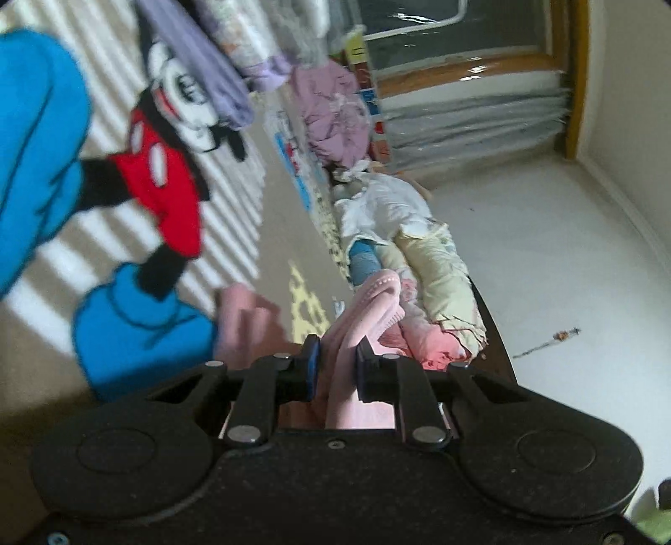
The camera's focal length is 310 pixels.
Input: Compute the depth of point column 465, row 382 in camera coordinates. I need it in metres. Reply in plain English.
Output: Maybe 0.08 m.
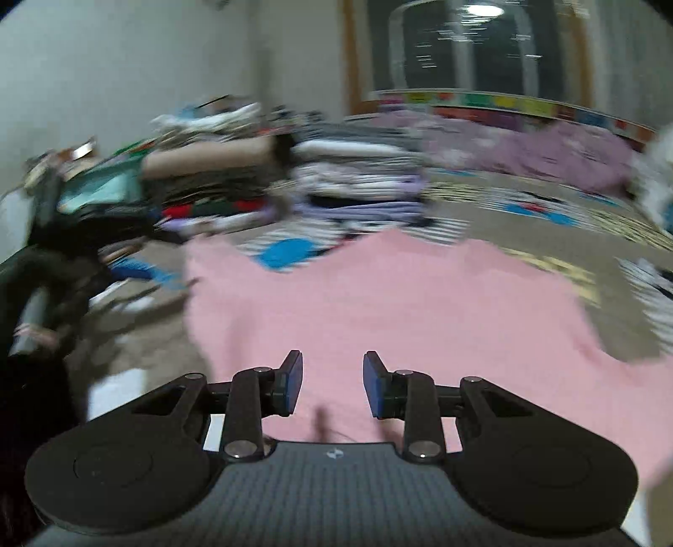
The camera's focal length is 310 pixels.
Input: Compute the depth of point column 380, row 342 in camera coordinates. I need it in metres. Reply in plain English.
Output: Maybe 0.26 m.
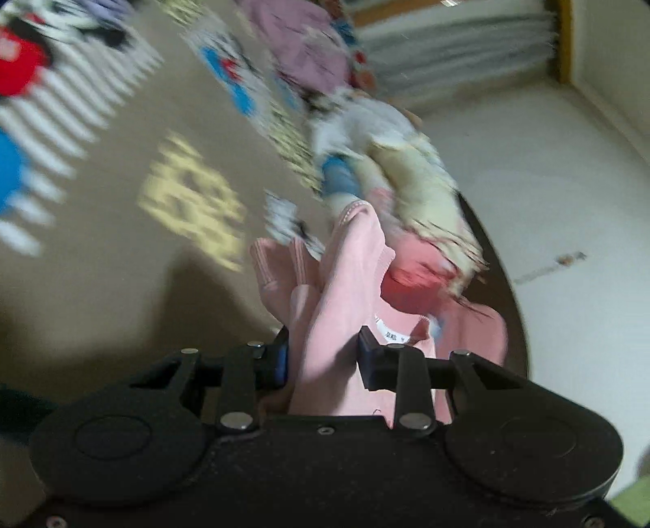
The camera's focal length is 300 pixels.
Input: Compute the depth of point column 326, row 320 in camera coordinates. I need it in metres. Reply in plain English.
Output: Maybe 0.14 m.
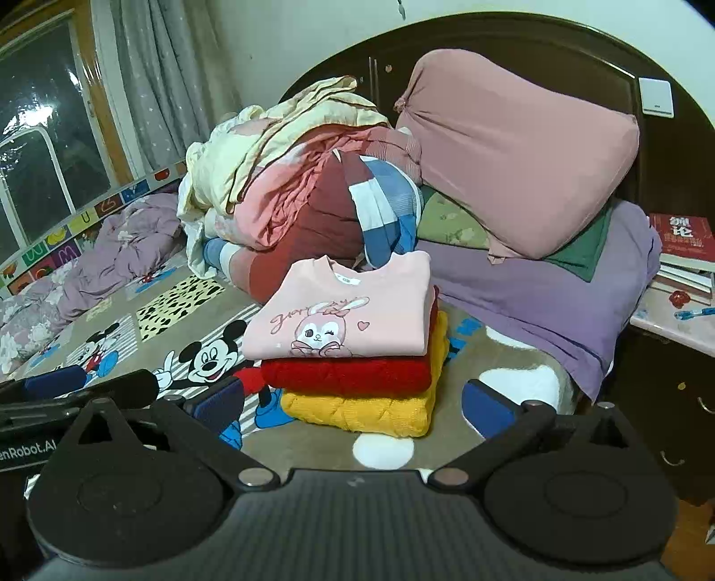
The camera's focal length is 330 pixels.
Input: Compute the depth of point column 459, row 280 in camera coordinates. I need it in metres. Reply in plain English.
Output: Maybe 0.55 m.
